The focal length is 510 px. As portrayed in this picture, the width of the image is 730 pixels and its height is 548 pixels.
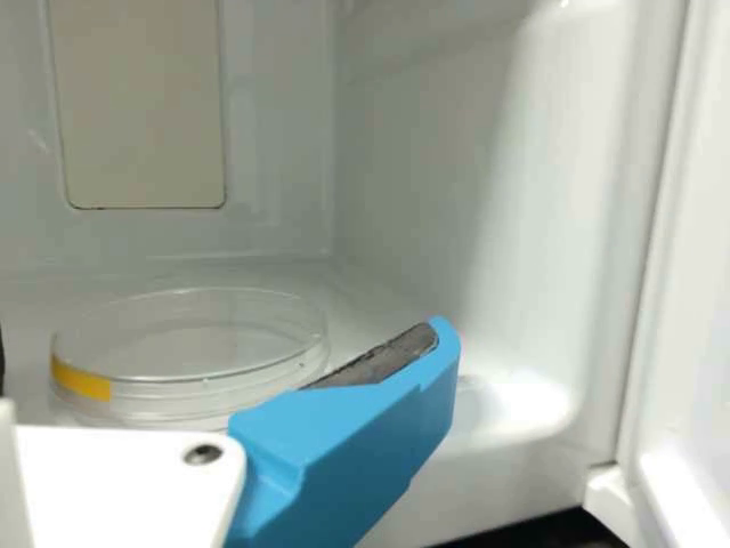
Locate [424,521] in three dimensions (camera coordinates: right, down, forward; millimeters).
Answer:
(16, 68, 141)

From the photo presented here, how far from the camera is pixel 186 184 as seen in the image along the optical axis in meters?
0.352

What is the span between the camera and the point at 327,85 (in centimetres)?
34.8

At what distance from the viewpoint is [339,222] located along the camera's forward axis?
369 mm

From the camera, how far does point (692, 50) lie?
0.395 ft

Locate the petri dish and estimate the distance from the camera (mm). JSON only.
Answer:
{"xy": [195, 394], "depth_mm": 138}

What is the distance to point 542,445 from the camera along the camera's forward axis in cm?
14.6

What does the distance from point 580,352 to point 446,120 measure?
4.53 inches

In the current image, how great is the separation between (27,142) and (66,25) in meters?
0.075

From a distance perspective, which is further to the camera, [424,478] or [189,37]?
[189,37]

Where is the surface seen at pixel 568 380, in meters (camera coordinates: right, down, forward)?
(0.059, 0.031, 0.149)

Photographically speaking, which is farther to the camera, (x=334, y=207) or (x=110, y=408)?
(x=334, y=207)

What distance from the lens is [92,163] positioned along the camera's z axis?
337 mm

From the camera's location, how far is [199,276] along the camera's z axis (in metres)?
0.340

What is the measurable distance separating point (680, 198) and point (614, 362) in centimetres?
4.8

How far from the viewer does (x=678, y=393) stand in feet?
0.425

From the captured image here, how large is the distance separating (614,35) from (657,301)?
0.068 metres

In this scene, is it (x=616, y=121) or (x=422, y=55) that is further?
(x=422, y=55)
